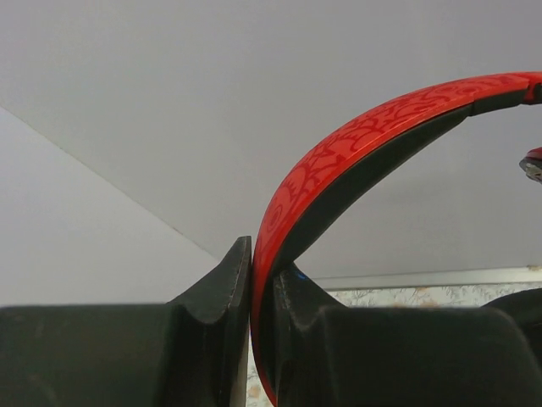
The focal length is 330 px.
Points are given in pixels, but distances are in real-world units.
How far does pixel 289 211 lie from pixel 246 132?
0.237 m

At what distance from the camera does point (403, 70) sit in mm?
244

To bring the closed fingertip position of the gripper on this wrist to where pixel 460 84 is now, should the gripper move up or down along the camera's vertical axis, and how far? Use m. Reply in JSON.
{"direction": "up", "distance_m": 0.054}

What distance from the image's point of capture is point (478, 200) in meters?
0.338

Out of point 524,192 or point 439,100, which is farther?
point 524,192

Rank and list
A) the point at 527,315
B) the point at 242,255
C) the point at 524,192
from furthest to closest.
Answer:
the point at 524,192
the point at 527,315
the point at 242,255

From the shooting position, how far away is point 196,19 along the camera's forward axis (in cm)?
24.1

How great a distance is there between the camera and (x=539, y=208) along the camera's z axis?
0.328 meters

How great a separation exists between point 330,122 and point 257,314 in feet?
0.743

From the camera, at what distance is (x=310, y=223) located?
0.338 feet

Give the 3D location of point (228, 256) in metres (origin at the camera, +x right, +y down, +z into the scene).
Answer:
(-0.013, 0.018, 0.119)

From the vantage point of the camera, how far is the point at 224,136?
33.3 centimetres

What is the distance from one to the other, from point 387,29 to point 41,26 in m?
0.272

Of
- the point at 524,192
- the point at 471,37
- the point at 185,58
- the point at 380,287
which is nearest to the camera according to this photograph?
the point at 471,37

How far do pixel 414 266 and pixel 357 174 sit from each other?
0.425 m

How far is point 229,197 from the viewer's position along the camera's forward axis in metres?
0.422

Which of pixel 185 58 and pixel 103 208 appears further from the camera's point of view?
pixel 103 208

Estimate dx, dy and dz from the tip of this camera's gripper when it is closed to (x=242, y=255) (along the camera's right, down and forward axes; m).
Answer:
(-0.006, 0.000, -0.030)

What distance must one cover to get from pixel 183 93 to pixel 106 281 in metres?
0.252

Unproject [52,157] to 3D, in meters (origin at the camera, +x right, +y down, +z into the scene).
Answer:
(-0.243, -0.057, 0.378)

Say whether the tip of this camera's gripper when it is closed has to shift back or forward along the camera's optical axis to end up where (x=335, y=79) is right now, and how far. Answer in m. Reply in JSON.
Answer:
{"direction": "forward", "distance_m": 0.111}

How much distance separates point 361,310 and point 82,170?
17.39 inches

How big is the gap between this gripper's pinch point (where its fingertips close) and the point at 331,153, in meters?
0.062

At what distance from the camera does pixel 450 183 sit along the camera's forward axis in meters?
0.327

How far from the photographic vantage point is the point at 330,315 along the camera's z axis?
0.034 meters

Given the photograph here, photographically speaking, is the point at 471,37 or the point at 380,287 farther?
the point at 380,287

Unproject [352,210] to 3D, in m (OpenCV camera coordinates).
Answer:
(0.105, 0.005, 0.395)
